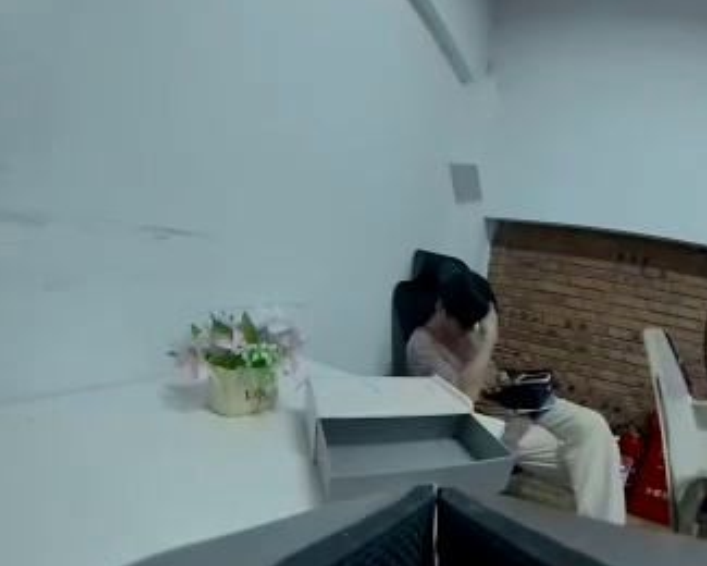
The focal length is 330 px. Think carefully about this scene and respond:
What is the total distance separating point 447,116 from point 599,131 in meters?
0.820

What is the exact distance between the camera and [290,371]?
544 millimetres

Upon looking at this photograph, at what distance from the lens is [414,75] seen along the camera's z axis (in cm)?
127.1

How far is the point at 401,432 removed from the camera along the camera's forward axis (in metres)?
0.458

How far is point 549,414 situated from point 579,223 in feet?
3.361

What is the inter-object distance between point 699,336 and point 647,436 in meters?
0.621

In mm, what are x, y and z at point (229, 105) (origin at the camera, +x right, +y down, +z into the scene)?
(-284, -391, 707)

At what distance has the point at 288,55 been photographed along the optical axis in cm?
79.9

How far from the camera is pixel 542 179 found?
1.538m

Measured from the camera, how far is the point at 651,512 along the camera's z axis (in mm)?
979

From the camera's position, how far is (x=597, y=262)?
4.825 feet

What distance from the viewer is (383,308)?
52.23 inches

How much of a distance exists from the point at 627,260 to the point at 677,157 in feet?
2.013

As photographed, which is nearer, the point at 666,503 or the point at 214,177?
the point at 214,177

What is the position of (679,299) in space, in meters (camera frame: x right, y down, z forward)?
(1.674, 0.032, 1.185)

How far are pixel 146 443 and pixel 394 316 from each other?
3.508 ft

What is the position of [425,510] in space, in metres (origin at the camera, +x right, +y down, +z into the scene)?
(0.019, 0.070, 0.085)

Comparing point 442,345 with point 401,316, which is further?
point 401,316

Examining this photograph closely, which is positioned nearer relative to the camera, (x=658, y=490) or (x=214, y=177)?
(x=214, y=177)

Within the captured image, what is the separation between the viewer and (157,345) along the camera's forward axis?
2.113 ft

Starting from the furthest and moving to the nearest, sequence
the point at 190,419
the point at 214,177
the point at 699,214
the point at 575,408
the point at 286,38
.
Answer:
the point at 699,214, the point at 575,408, the point at 286,38, the point at 214,177, the point at 190,419

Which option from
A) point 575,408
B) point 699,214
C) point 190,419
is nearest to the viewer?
point 190,419

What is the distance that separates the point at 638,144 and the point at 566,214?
0.554 m
